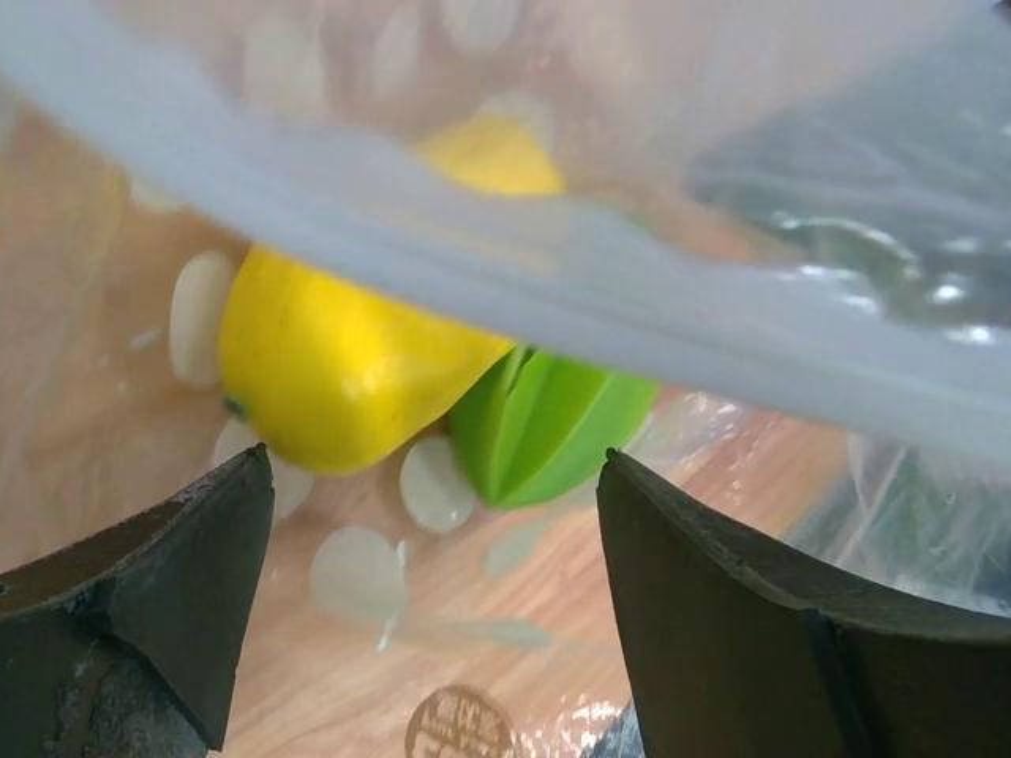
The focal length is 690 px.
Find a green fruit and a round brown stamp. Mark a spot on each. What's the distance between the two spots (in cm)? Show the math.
Green fruit: pixel (548, 411), depth ≈ 19.7 cm
Round brown stamp: pixel (460, 727), depth ≈ 23.0 cm
Offset in the image plane ≈ 11.1 cm
Depth offset = 23.0 - 19.7 = 3.3 cm
Total distance = √(offset in the image plane² + depth offset²) = √(11.1² + 3.3²) = 11.6 cm
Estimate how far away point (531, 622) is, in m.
0.25
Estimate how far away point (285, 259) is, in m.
0.15
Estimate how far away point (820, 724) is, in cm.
6.5
